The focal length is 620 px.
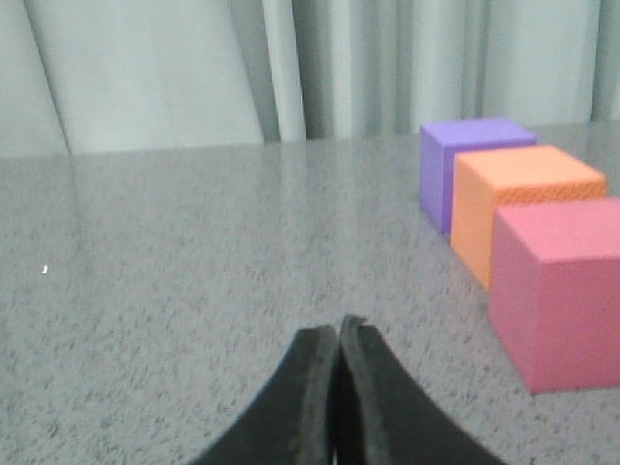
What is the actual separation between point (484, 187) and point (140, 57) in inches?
16.88

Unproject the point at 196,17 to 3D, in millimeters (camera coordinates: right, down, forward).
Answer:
(-111, -210, 613)

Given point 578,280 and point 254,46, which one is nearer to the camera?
point 578,280

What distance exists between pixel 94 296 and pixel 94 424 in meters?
0.116

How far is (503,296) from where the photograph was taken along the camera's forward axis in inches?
11.04

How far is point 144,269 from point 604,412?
0.264m

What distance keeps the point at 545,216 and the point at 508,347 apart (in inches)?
2.37

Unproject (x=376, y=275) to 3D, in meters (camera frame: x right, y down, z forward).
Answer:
(0.039, 0.025, 0.361)

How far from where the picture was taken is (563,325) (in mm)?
242

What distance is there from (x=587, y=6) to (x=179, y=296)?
511 millimetres

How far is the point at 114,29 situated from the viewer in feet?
2.030

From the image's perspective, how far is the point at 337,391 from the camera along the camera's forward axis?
0.103 metres

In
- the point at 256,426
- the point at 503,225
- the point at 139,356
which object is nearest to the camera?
the point at 256,426

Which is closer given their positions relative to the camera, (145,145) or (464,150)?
(464,150)

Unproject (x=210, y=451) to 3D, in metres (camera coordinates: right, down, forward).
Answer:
(-0.011, 0.025, 0.072)

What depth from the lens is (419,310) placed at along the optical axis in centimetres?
32.0

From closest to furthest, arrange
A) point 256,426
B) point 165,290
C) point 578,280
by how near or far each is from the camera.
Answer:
point 256,426 < point 578,280 < point 165,290

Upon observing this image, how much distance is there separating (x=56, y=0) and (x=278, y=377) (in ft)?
2.030

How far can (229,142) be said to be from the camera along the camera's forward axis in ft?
2.172

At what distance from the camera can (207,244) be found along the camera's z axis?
1.369ft

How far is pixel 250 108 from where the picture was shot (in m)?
0.653

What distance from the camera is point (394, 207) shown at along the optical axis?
18.09 inches

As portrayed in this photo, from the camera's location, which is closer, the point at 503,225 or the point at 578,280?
the point at 578,280
